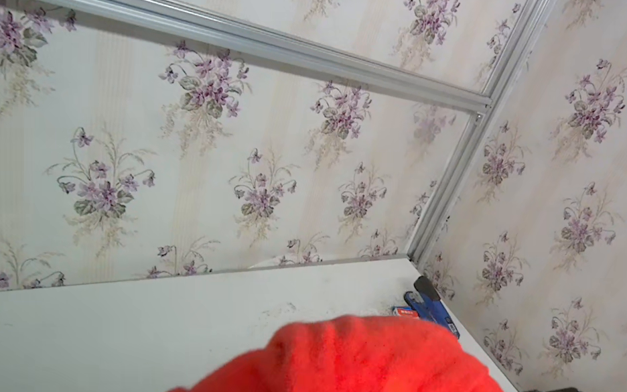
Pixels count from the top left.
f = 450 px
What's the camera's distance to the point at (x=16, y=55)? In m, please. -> ~0.639 meters
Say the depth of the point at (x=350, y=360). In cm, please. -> ~10.2 centimeters
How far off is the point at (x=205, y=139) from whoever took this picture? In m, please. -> ~0.776 meters
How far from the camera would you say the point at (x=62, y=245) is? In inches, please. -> ~29.5 inches
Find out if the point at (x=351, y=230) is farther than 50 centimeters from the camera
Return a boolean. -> True
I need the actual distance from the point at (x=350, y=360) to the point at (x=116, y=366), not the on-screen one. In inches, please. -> ~24.6 inches
